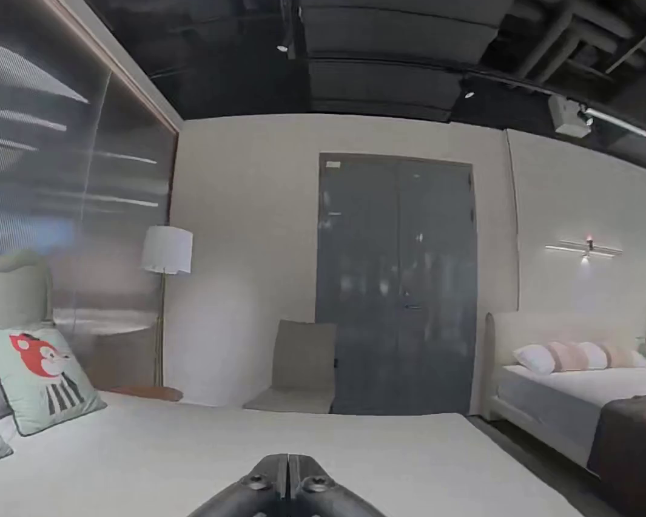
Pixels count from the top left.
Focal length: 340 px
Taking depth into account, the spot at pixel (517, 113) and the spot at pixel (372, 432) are 3.6 m apart.
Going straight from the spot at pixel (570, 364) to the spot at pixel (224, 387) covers 2.9 m.
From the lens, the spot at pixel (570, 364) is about 2.2 m away.
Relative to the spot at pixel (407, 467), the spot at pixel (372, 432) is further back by 0.3 m.
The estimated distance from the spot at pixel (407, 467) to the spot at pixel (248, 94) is 3.4 m.
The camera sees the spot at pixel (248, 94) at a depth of 3.2 m.
